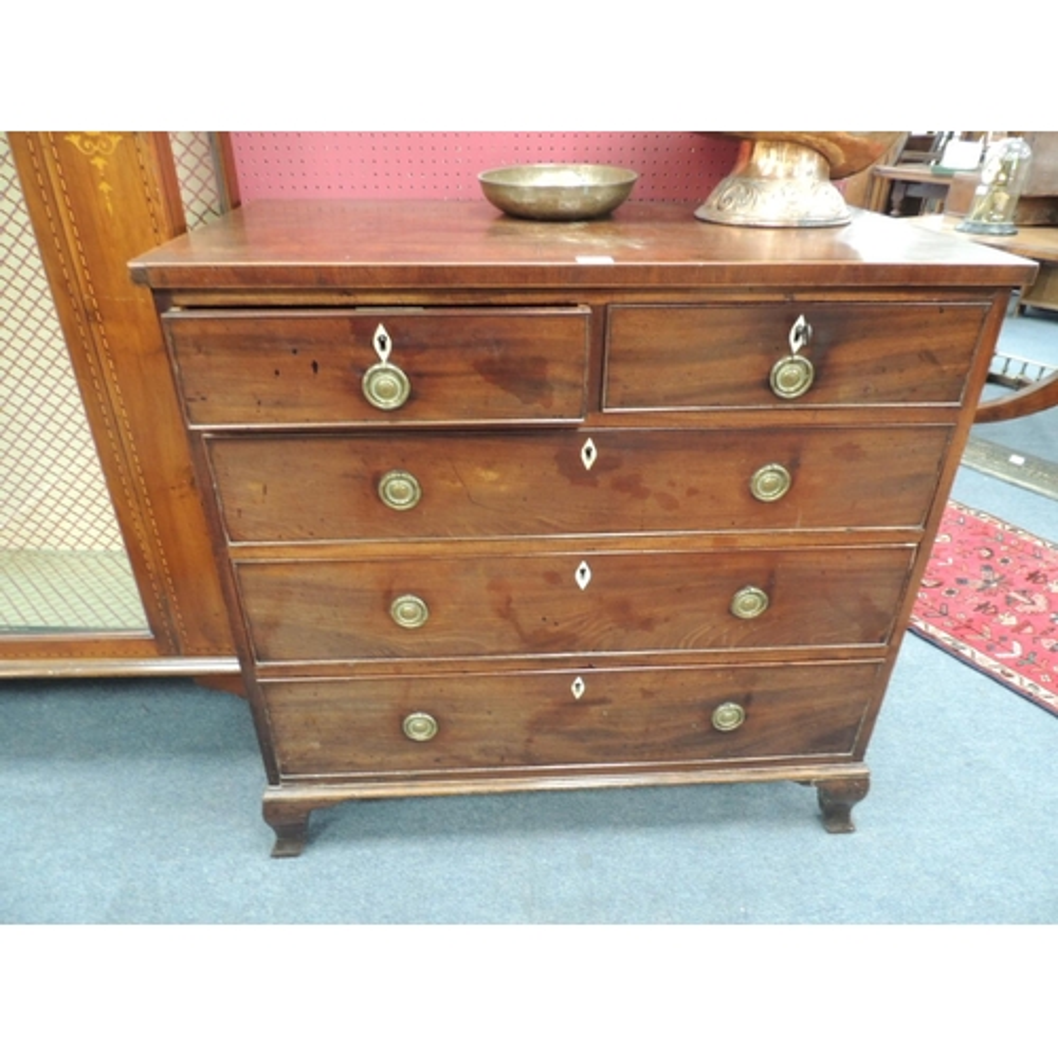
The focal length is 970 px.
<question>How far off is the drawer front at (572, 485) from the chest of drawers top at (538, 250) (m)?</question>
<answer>Between the chest of drawers top at (538, 250) and the drawer front at (572, 485), the distance is 0.30 m.</answer>
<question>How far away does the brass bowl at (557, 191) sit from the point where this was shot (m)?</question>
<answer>Seen from the camera, the brass bowl at (557, 191) lies at a depth of 1.34 m.</answer>
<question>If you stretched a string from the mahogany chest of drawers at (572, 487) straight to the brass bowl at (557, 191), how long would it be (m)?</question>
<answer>The mahogany chest of drawers at (572, 487) and the brass bowl at (557, 191) sit about 0.42 m from each other.</answer>
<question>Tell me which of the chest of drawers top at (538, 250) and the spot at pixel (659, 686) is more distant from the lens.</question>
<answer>Of the chest of drawers top at (538, 250) and the spot at pixel (659, 686), the camera is farther from the spot at pixel (659, 686).</answer>
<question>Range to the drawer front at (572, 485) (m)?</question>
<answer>Looking through the camera, the drawer front at (572, 485) is about 1.28 m away.</answer>
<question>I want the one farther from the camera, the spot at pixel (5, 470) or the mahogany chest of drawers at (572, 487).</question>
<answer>In this photo, of the spot at pixel (5, 470) and the mahogany chest of drawers at (572, 487), the more distant one is the spot at pixel (5, 470).</answer>
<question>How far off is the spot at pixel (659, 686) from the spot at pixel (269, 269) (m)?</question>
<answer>Measured point to point, the spot at pixel (269, 269) and the spot at pixel (659, 686) are 0.81 m apart.</answer>
